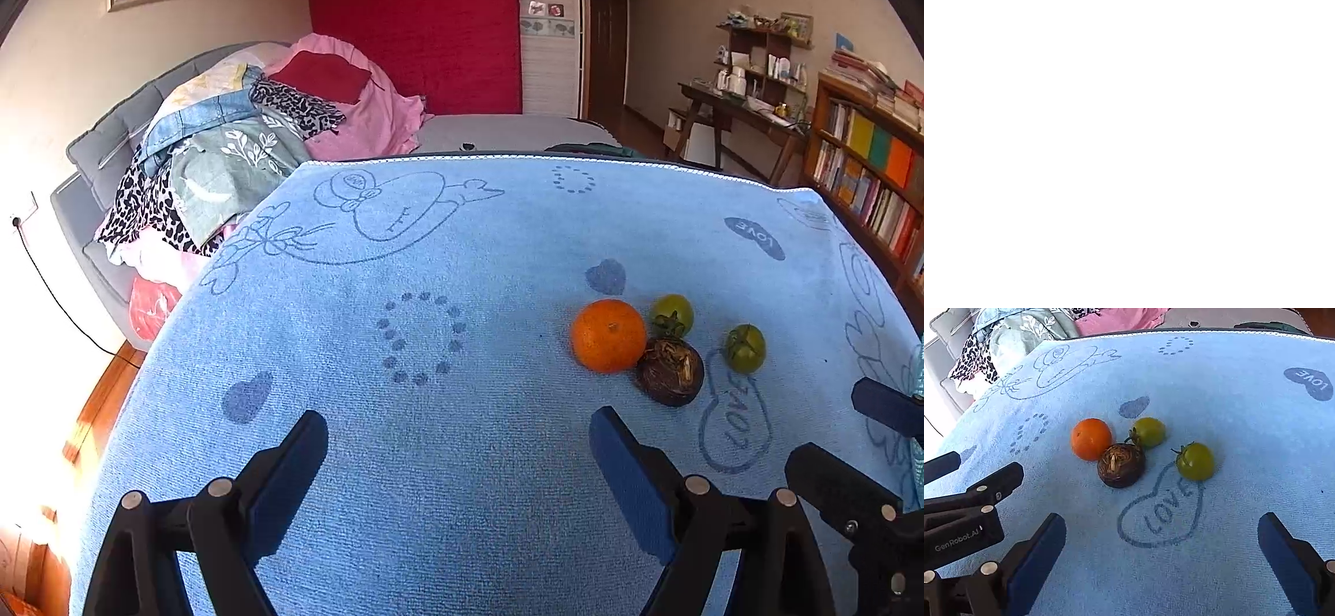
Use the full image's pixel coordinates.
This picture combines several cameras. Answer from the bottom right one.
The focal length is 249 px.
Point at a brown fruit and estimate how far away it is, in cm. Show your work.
Location: (1121, 464)
Endpoints: (1097, 466), (1145, 466)
Span in pixels = 1145 − 1097 = 48 px
Actual span ≈ 3.9 cm
Depth = focal length × actual span / span in pixels = 249 × 3.9 / 48 = 20.2 cm
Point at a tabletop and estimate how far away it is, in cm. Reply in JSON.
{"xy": [1243, 433], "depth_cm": 22.2}
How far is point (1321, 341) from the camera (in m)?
0.342
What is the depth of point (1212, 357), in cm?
33.3
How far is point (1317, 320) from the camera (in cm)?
254.0
